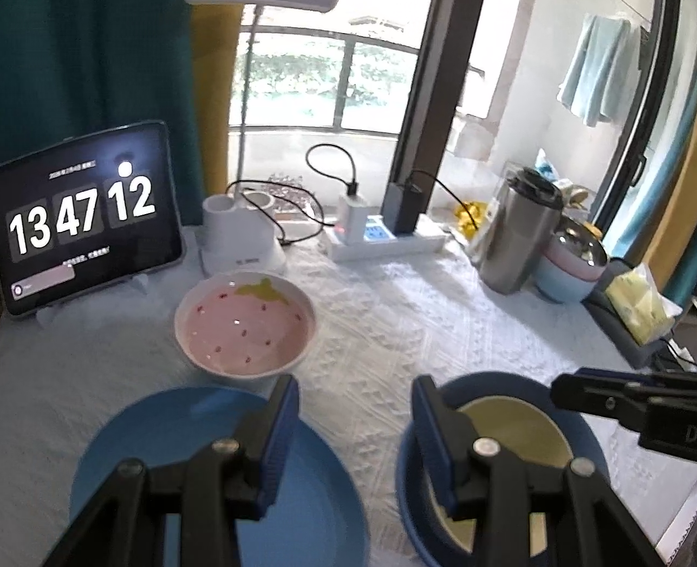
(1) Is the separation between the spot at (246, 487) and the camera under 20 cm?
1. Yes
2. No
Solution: 1.
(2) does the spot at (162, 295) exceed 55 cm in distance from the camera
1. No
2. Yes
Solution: 1.
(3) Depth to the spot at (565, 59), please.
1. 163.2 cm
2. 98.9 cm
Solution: 1.
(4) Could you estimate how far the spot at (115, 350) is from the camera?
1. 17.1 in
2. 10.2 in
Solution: 2.
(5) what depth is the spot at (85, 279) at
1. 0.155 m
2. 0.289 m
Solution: 2.
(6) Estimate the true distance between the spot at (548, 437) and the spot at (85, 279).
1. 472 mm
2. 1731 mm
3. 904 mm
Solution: 1.
